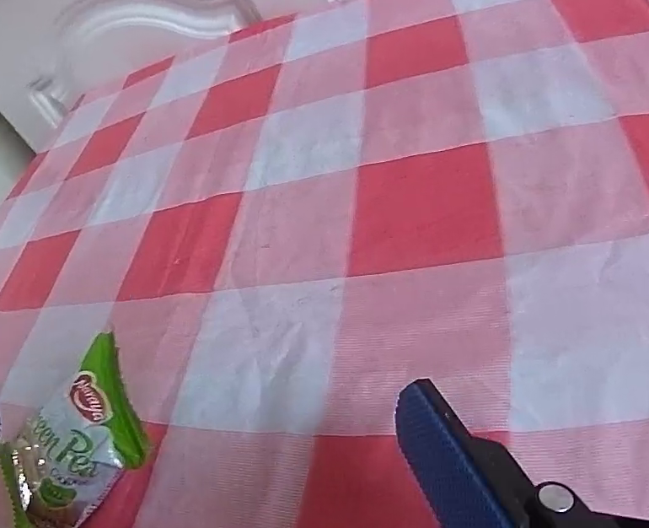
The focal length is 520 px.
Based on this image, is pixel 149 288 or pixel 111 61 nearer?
pixel 149 288

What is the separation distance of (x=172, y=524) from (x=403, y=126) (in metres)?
0.179

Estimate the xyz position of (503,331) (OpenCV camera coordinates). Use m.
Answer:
(0.053, 0.020, 0.145)

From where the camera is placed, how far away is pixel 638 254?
139 millimetres

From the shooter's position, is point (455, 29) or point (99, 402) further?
point (455, 29)

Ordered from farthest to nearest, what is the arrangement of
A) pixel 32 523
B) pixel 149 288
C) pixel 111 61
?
pixel 111 61
pixel 149 288
pixel 32 523

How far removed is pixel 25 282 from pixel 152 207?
0.094 m

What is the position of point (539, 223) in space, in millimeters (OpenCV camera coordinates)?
(73, -13, 162)

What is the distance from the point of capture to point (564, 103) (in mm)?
188

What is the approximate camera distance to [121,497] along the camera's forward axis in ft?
0.501

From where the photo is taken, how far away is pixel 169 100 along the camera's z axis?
1.109 feet

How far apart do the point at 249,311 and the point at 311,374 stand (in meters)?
0.040

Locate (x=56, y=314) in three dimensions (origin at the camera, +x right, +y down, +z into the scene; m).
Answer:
(-0.133, 0.026, 0.233)

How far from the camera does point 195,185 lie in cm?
25.4

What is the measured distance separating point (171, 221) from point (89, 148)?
0.154m

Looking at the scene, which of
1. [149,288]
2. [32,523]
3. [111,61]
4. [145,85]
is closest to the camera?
[32,523]

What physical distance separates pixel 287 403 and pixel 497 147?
0.401 feet

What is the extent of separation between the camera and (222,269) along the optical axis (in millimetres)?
207

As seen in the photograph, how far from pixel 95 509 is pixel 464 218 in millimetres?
162

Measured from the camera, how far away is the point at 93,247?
0.258m

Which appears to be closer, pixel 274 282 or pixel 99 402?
pixel 99 402

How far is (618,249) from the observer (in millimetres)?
143

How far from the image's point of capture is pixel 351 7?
317mm
